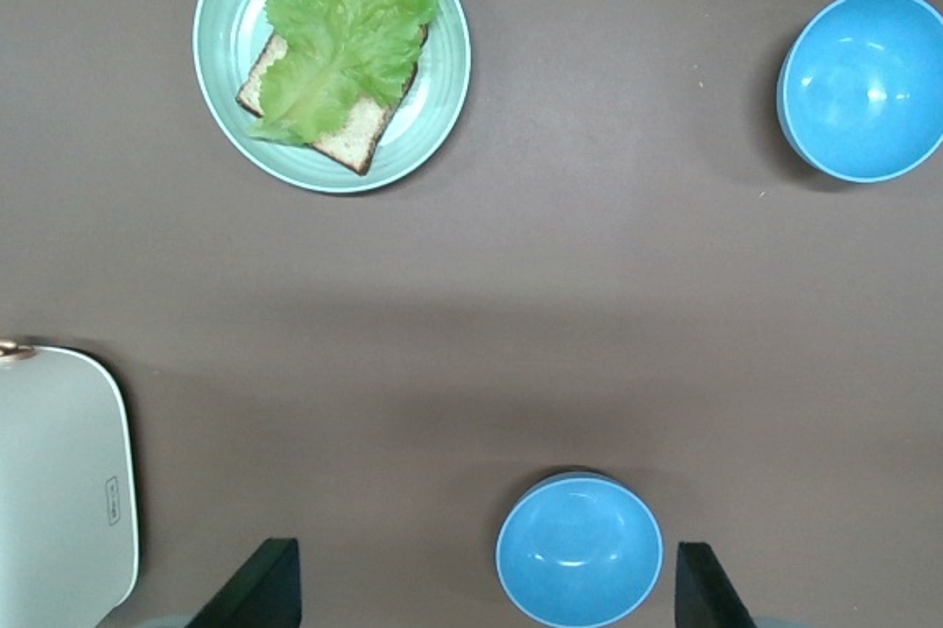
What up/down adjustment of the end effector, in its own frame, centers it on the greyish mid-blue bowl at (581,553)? 182 millimeters down.
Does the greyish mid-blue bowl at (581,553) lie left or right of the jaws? right
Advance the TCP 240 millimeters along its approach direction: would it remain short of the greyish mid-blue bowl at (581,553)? Yes.
